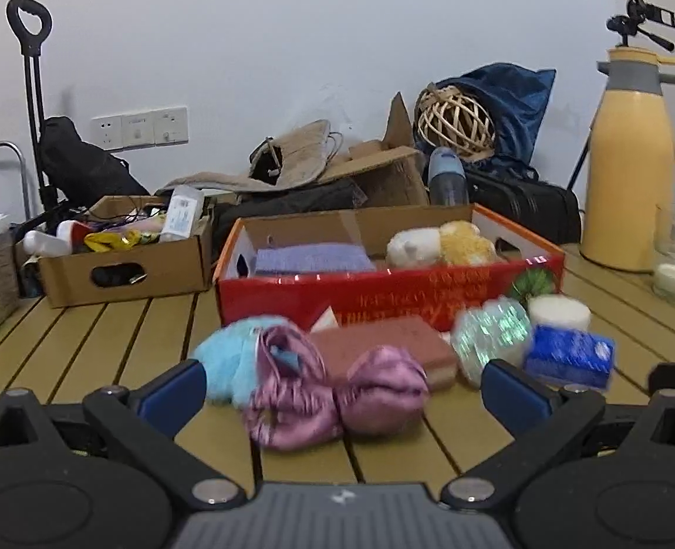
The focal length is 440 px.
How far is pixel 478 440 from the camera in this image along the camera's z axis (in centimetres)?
26.5

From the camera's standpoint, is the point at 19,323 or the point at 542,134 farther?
the point at 542,134

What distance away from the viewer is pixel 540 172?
1217 millimetres

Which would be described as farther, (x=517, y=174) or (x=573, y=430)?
(x=517, y=174)

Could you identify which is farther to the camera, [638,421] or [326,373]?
[326,373]

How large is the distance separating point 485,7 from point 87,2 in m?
1.074

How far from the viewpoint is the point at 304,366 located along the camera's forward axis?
273 millimetres

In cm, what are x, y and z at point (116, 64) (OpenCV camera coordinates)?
(-55.0, -51.2, 89.4)

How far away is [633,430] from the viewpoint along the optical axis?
0.069m

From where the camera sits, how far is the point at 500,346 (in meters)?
0.304

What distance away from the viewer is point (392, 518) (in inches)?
2.15

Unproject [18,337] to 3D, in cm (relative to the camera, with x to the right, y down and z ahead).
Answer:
(-36.2, 7.6, 39.8)

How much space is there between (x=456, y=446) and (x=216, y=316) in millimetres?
288

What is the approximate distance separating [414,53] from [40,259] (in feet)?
3.240

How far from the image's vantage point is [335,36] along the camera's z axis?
0.981 metres

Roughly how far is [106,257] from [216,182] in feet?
0.821

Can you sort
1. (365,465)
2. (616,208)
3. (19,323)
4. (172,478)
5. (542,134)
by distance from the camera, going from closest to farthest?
(172,478), (365,465), (19,323), (616,208), (542,134)

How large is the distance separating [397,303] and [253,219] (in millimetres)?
262

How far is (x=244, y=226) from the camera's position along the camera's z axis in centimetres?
55.8

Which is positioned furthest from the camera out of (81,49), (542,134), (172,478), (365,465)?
(542,134)

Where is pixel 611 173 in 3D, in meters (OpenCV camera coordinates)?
(0.367, -0.132, 0.494)

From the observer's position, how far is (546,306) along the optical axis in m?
0.369

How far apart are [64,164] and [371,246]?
63.9 cm
